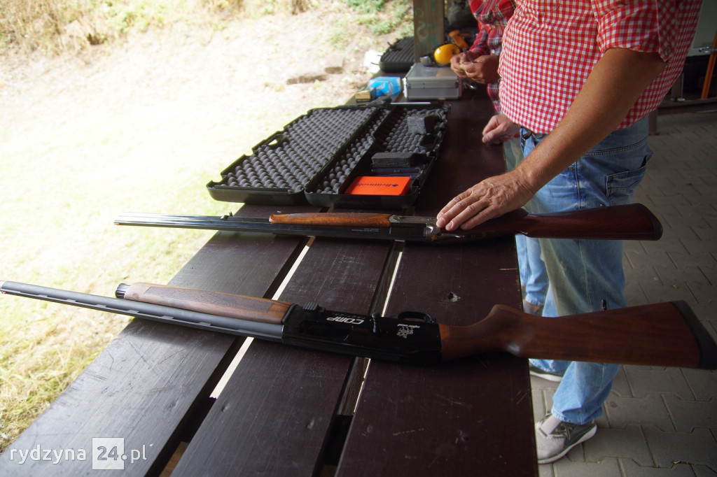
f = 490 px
shallower of the gray sneaker at <559, 437> and the blue jeans at <588, 259>:
the blue jeans
